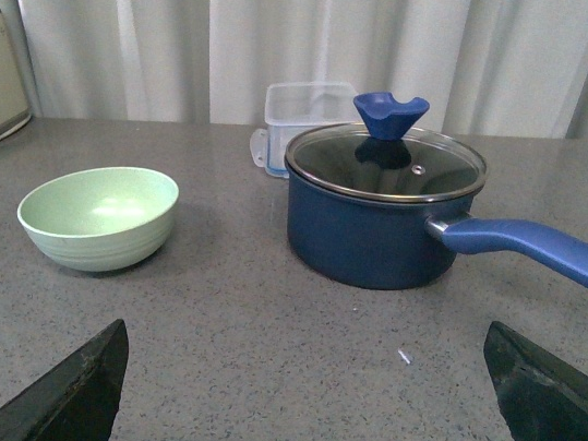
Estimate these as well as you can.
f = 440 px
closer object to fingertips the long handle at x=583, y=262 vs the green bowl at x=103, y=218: The long handle.
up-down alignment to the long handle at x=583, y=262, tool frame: 5.8 cm down.
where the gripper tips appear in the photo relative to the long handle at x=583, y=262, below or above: Below.
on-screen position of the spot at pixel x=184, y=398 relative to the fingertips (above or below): Below.
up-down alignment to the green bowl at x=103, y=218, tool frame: 13.5 cm down.
